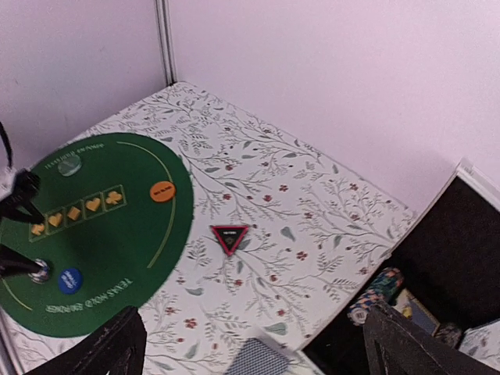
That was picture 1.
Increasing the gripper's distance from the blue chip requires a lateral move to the right.
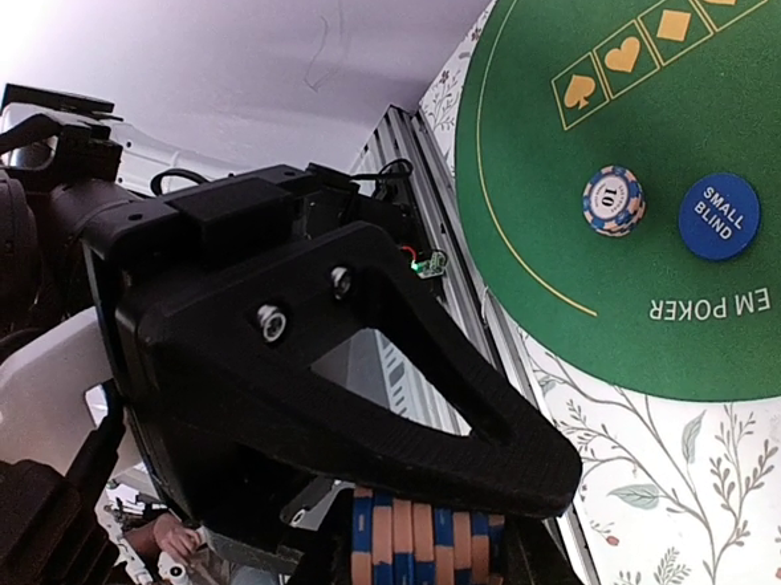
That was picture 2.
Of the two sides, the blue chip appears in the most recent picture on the right.
